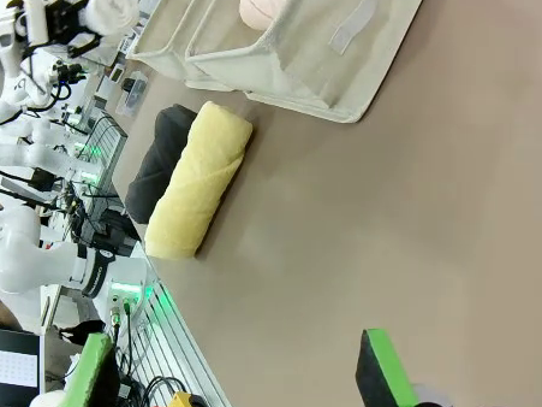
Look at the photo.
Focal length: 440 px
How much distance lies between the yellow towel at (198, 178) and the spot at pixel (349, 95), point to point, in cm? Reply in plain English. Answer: The segment joining the yellow towel at (198, 178) and the spot at pixel (349, 95) has a length of 23.1 centimeters.
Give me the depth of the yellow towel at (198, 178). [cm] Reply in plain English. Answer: In this image, the depth of the yellow towel at (198, 178) is roughly 55.9 centimeters.
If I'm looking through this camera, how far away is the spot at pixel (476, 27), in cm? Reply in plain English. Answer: Looking through the camera, the spot at pixel (476, 27) is about 34.0 centimeters away.
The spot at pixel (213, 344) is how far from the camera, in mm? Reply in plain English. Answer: In camera coordinates, the spot at pixel (213, 344) has a depth of 498 millimeters.
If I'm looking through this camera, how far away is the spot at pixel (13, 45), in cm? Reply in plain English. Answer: Measured from the camera, the spot at pixel (13, 45) is 56.3 centimeters away.
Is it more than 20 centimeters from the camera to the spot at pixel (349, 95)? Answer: Yes
